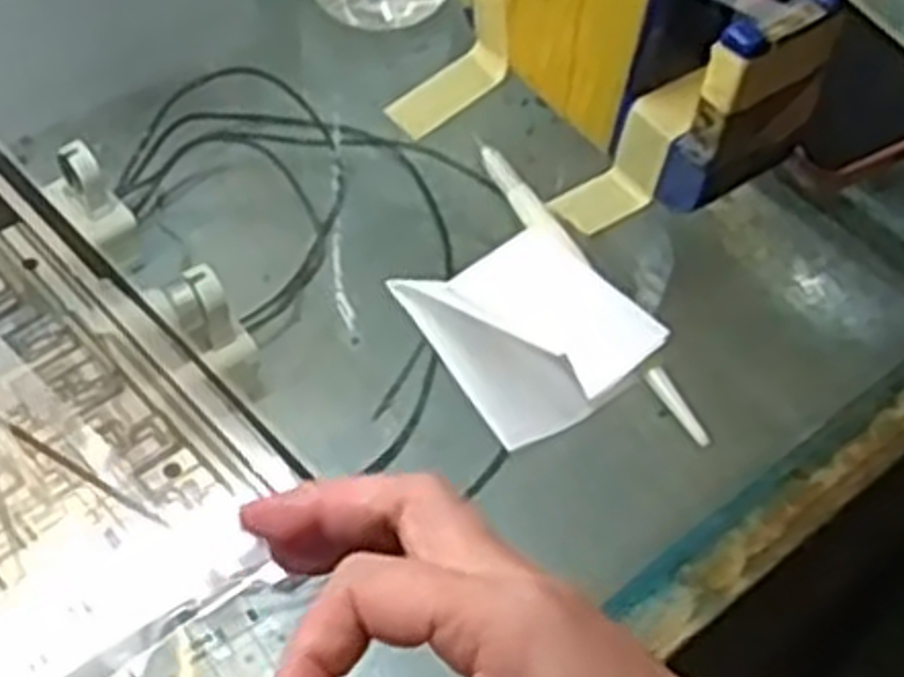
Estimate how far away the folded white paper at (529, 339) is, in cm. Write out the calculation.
Endpoints: (389, 282), (667, 337)
True span ≈ 9.0 cm
Span in pixels = √((667 - 389)² + (337 - 282)²) = 283 px
Focal length ≈ 1300 px
Depth = focal length × true span / span in pixels = 1300 × 9.0 / 283 = 41.3 cm
